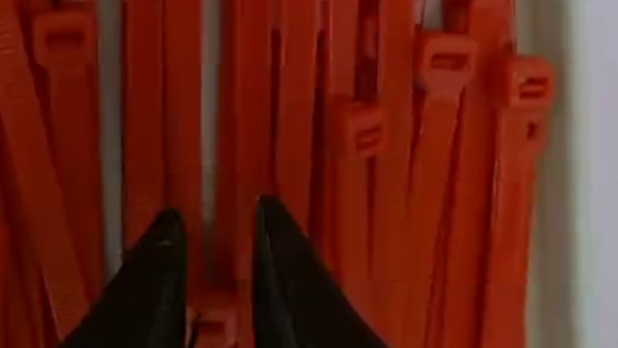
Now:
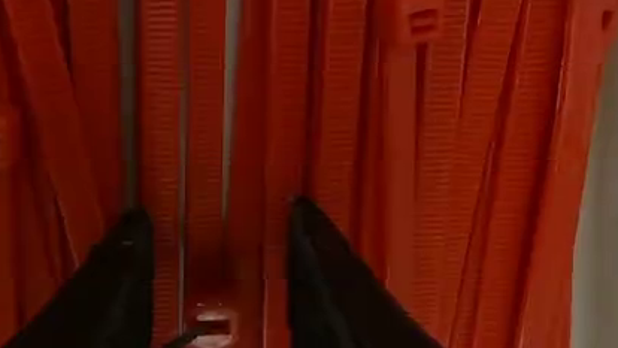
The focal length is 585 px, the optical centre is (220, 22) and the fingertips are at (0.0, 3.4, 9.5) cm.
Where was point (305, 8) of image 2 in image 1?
[264, 126]
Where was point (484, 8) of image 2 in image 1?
[424, 123]
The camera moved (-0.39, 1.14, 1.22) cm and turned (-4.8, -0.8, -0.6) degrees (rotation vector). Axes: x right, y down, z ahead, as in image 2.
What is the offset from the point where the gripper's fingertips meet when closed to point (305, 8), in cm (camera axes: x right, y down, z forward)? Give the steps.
In image 1: (264, 126)
Lens distortion: small
Without the rotation = (264, 126) rotated by (4.8, 0.8, 0.6) degrees = (271, 77)
Disparity in y = 77 - 8 = 69 px
Pixels from centre = 77 - 22 = 55 px
Depth = (focal length · move down - pixels from centre · move ahead) / disparity = (585 · 1.14 - 55 · 1.22) / 69 = (666.9 - 67.1) / 69 = 599.8 / 69 = 8.7 cm
Right of the camera = (x - centre x) · depth / focal length = (305 - 220) · 8.7 / 585 = 1.3 cm
Down from the camera = (y - centre y) · depth / focal length = (8 - 22) · 8.7 / 585 = -0.2 cm
Offset = (right, down, depth) - fingertips = (1.3, -0.2, 8.7) - (0.0, 3.4, 9.5) = (1.3, -3.6, -0.8) cm
Between the fingers? no
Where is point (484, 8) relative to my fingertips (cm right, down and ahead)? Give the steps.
In image 1: (424, 123)
Lens distortion: small
Without the rotation = (424, 123) rotated by (4.8, 0.8, 0.6) degrees = (430, 76)
Disparity in y = 76 - 8 = 68 px
Pixels from centre = 76 - 22 = 54 px
Depth = (focal length · move down - pixels from centre · move ahead) / disparity = (585 · 1.14 - 54 · 1.22) / 68 = (666.9 - 65.88) / 68 = 601.02 / 68 = 8.8 cm
Right of the camera = (x - centre x) · depth / focal length = (484 - 220) · 8.8 / 585 = 4.0 cm
Down from the camera = (y - centre y) · depth / focal length = (8 - 22) · 8.8 / 585 = -0.2 cm
Offset = (right, down, depth) - fingertips = (4.0, -0.2, 8.8) - (0.0, 3.4, 9.5) = (4.0, -3.6, -0.7) cm
Between the fingers? no
